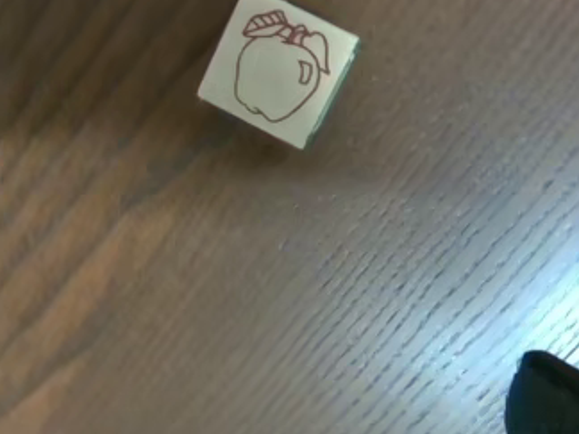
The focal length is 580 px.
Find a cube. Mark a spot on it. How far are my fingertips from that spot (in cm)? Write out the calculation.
Where the fingertips would meet: at (231, 379), depth ≈ 9.5 cm
Cube: at (286, 54), depth ≈ 13.9 cm
Forward = object depth - fingertip depth = 13.9 - 9.5 = 4.4 cm
Right of the fingertips ≈ 1.3 cm
Down from the fingertips ≈ -6.2 cm
Distance = √(forward² + right² + down²) = √(4.4² + 1.3² + (-6.2)²) = 7.7 cm
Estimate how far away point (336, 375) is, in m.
0.180
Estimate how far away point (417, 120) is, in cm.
16.4
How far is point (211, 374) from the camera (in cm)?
18.9
